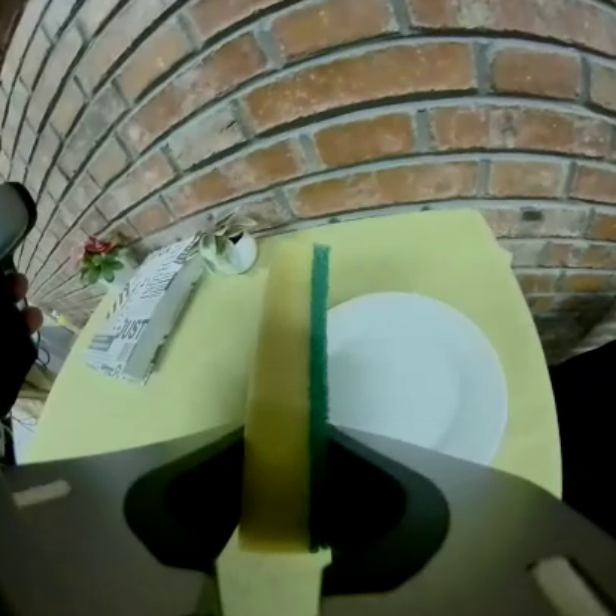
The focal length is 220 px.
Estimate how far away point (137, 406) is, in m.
0.235
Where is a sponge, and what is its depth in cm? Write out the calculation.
Position in the image: (287, 409)
Edges: (249, 395), (327, 400)
Apparent span = sqrt((327 - 249)^2 + (400 - 395)^2) = 78 px
Actual span: about 3.3 cm
Depth = focal length * actual span / apparent span = 220 * 3.3 / 78 = 9.3 cm
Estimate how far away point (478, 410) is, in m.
0.108
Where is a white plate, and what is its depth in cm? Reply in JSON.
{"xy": [416, 373], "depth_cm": 14.5}
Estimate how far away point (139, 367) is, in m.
0.245
